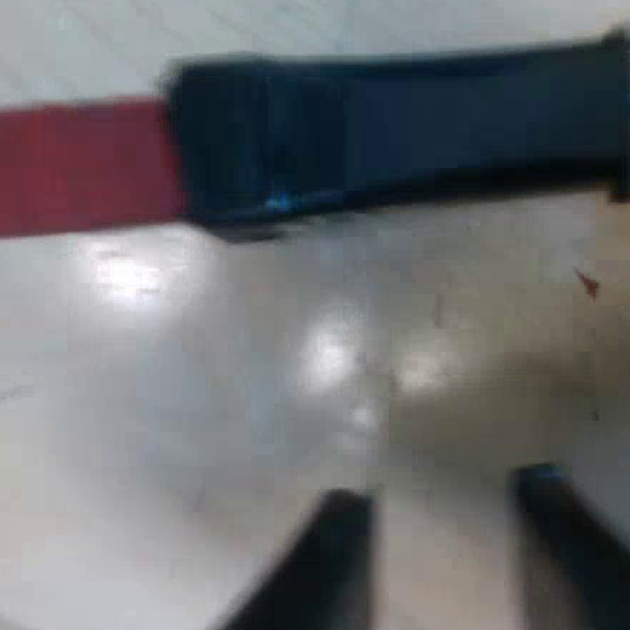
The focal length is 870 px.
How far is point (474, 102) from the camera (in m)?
0.128
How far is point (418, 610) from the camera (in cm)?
17.9
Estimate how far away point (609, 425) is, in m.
0.163
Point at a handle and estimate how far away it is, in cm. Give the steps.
Location: (286, 141)
Endpoints: (179, 152), (629, 114)
Size in pixels = sqrt((629 - 179)**2 + (152 - 114)**2) = 452 px
Physical size ~ 6.8 cm
Distance = focal length * physical size / size in pixels = 870 * 6.8 / 452 = 13.1 cm
